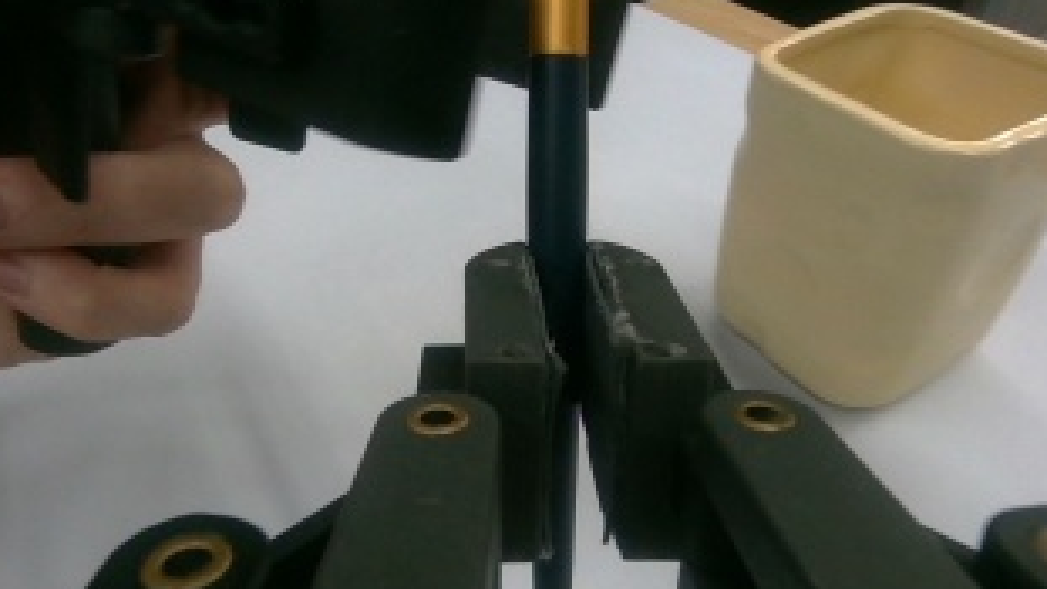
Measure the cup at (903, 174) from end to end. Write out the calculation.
True span ≈ 13.6 cm
Edges: (829, 397), (957, 14)
Apparent span = sqrt((957 - 829)^2 + (397 - 14)^2) = 404 px
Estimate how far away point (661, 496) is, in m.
0.077
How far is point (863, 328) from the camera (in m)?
0.233
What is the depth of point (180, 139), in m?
0.163
